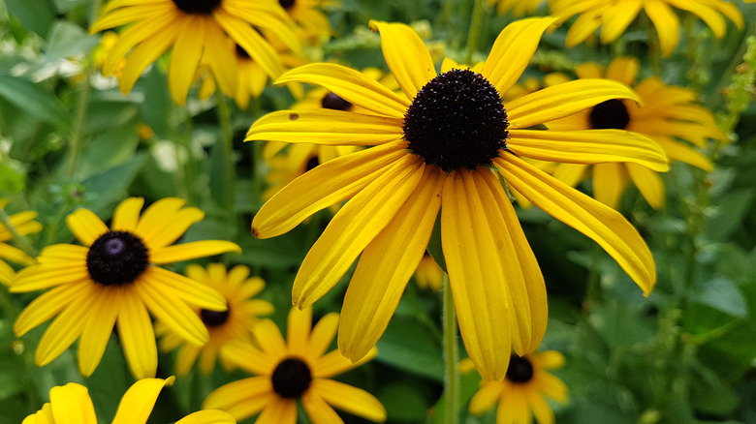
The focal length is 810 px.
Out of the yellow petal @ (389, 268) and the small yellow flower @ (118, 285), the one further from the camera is the small yellow flower.
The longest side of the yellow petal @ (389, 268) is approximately 3.3cm.
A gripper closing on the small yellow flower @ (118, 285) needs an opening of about 5.0cm.
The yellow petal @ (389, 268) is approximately 0.8cm in width.
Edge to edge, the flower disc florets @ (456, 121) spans 1.7cm.
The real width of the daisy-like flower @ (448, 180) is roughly 7.1cm.
